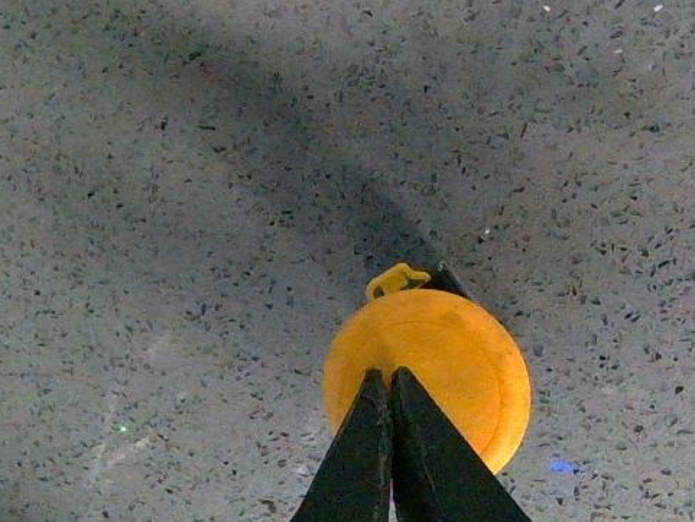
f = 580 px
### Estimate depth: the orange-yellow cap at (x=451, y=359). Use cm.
Looks like 9.7 cm.

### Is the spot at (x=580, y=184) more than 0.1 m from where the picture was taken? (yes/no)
yes

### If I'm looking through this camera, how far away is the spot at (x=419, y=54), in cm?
Roughly 16.6 cm from the viewpoint.

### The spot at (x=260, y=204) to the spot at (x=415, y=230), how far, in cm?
Roughly 4.8 cm.

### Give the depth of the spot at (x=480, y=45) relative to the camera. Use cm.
Roughly 16.3 cm.

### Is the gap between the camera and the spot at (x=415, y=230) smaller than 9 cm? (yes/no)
no

